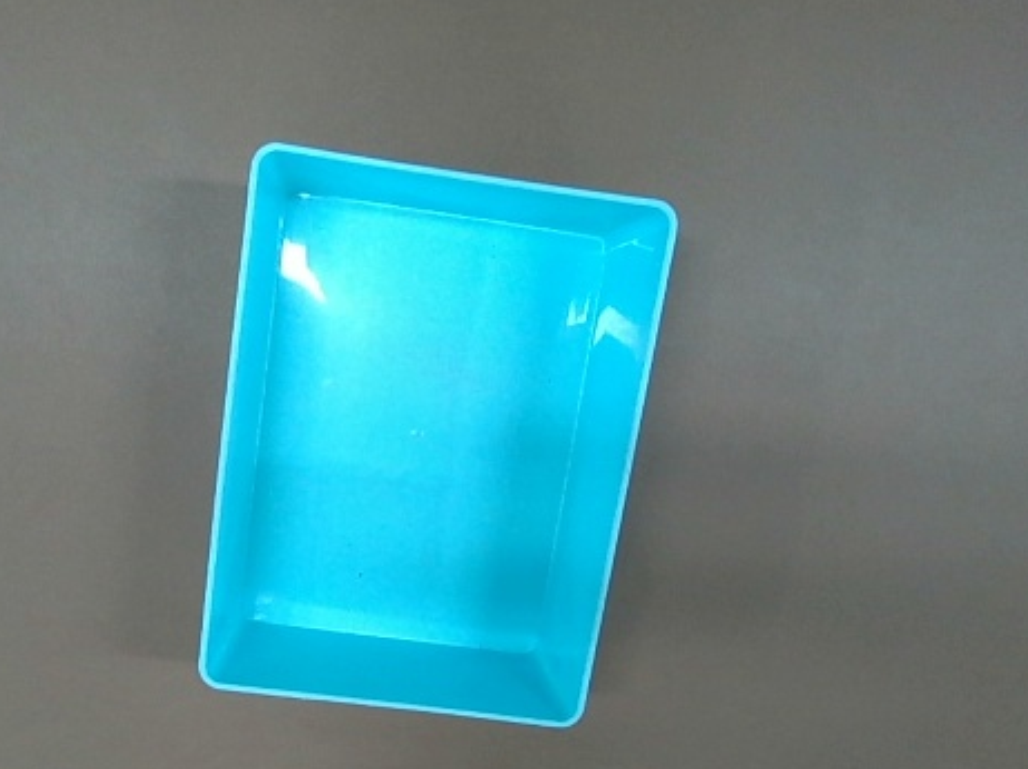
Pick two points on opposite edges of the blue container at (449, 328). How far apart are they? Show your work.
True size ≈ 24.6 cm
Edges: (227, 413), (628, 472)
Size in the image = sqrt((628 - 227)^2 + (472 - 413)^2) = 405 px
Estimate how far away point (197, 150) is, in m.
0.564
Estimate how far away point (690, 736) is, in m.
0.660
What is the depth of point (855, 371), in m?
0.609
